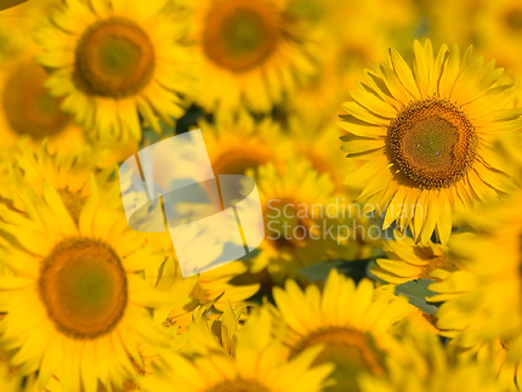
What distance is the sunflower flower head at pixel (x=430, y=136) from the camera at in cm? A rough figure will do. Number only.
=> 90
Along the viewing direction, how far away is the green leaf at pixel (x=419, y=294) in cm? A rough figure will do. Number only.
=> 90
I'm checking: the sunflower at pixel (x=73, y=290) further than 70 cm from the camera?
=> yes
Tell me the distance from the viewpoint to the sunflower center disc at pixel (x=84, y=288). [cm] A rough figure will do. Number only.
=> 90
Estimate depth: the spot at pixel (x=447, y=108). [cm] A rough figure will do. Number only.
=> 90
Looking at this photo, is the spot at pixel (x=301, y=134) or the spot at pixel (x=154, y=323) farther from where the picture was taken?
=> spot at pixel (x=301, y=134)
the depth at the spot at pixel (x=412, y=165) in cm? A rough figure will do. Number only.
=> 89
